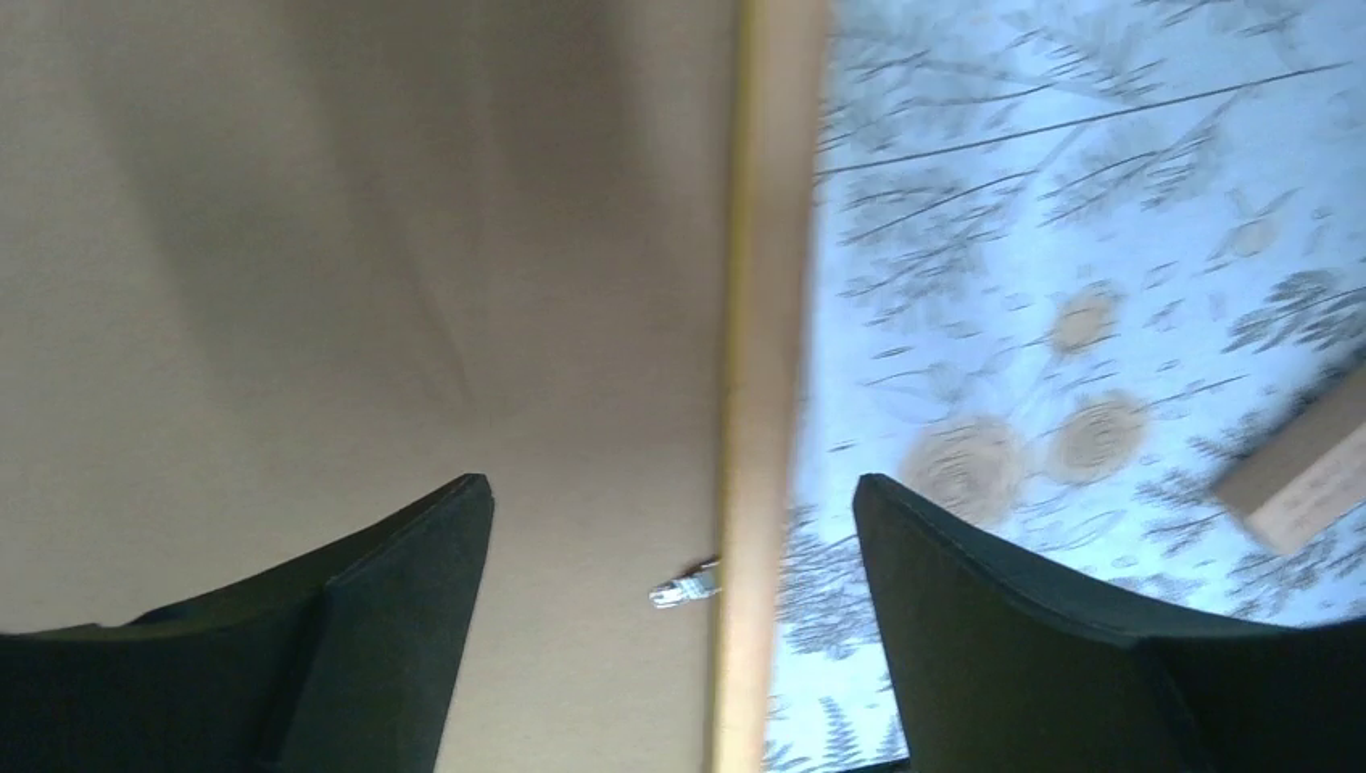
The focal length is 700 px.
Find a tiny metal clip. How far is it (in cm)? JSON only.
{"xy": [685, 593], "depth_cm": 19.7}
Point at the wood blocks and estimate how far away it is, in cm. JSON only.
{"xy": [1297, 474], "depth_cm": 19.4}
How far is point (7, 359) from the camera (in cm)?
14.7
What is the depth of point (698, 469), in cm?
18.2
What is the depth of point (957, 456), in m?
0.192
